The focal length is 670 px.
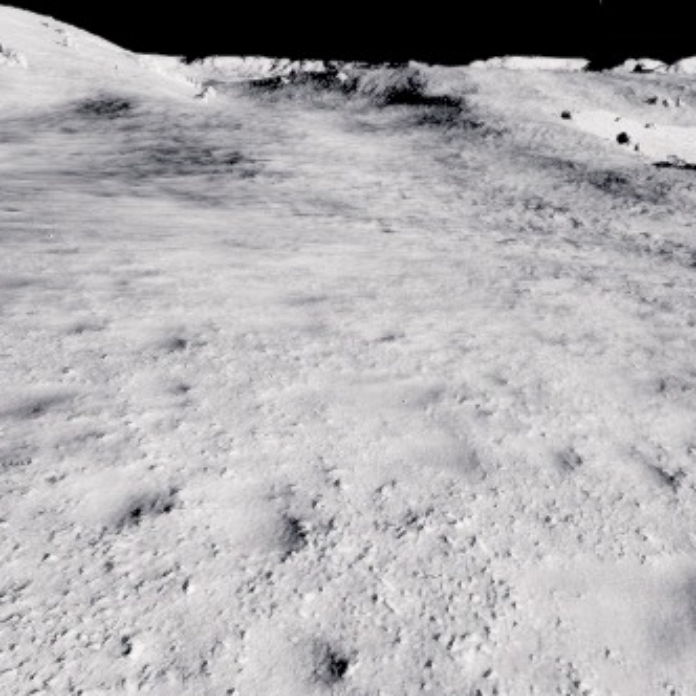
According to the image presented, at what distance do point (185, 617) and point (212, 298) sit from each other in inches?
282

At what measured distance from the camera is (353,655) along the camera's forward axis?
3897 mm

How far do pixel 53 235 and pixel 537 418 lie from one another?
980 centimetres

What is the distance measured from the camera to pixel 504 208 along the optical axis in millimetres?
45831

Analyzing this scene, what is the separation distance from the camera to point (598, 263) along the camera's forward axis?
981 inches

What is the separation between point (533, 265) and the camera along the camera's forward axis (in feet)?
68.6

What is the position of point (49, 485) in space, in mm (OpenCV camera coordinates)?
(-2173, 1042, 5295)

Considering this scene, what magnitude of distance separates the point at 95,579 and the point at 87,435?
200 centimetres

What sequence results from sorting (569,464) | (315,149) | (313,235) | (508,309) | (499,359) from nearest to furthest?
(569,464), (499,359), (508,309), (313,235), (315,149)

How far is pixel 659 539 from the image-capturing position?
550cm

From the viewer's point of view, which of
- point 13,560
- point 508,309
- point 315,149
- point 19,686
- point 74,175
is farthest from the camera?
point 315,149

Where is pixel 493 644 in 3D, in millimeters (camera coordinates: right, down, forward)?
(937, 1901, 4068)

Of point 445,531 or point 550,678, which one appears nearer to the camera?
point 550,678

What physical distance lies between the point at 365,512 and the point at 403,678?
1.78 metres

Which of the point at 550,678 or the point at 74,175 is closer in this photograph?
the point at 550,678

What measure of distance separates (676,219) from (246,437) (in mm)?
50563

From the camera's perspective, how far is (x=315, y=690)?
11.9 feet

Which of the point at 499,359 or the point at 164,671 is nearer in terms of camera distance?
the point at 164,671

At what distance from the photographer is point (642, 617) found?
445cm

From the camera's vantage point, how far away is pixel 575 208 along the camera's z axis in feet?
166

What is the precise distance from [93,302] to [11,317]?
1.19 meters

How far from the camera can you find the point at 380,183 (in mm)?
48859

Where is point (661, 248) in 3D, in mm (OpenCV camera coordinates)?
(17486, -5542, 35705)
